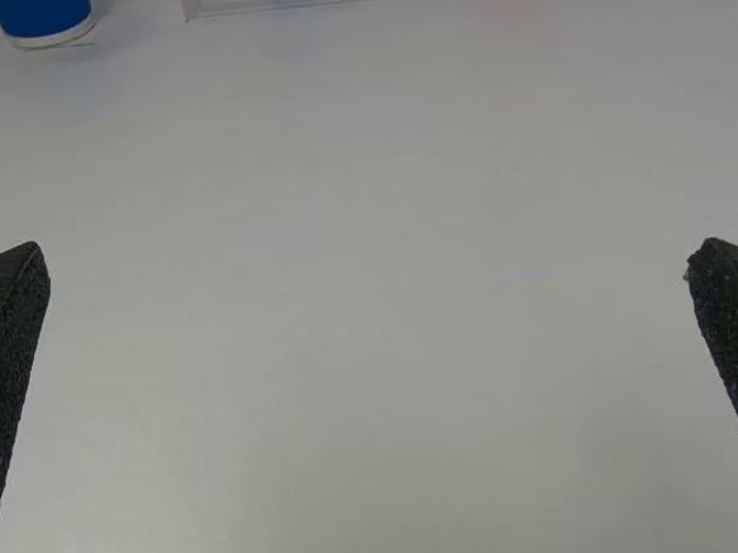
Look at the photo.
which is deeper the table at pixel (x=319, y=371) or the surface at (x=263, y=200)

The surface at (x=263, y=200) is further away.

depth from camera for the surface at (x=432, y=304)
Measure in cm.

Its depth is about 31.1 centimeters.

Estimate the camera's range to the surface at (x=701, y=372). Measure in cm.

Roughly 27.8 centimeters.

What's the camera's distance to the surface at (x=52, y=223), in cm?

Looks like 36.9 centimeters.

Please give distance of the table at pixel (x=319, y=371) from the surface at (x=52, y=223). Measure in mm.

roughly 163 millimeters

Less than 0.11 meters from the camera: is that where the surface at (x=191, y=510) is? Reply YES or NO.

NO.

